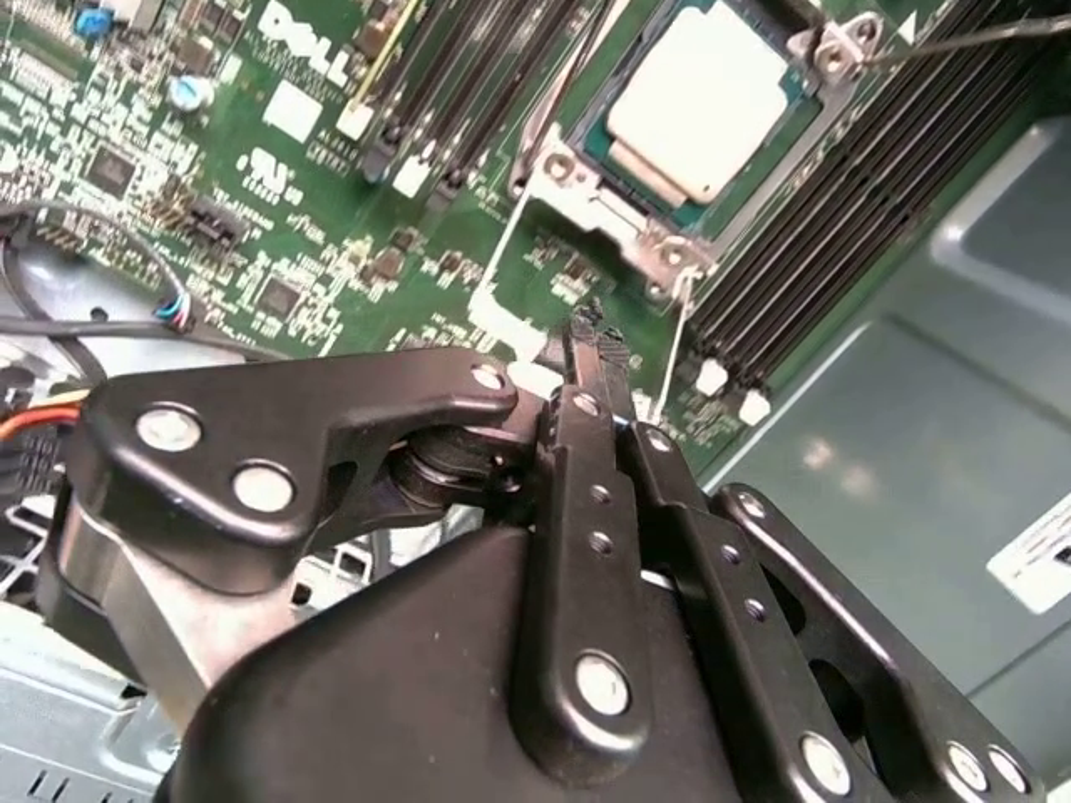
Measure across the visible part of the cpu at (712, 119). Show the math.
Actual span: about 4.3 cm
Opposite edges: (640, 65), (755, 151)
Apparent span = sqrt((755 - 640)^2 + (151 - 65)^2) = 144 px
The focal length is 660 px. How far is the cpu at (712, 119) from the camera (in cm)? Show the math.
Distance = focal length * actual span / apparent span = 660 * 4.3 / 144 = 19.7 cm
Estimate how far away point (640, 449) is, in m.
0.12
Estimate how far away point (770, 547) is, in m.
0.11
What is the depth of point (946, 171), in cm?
20.8
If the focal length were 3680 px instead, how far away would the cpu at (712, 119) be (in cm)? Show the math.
Distance = focal length * actual span / apparent span = 3680 * 4.3 / 144 = 109.9 cm
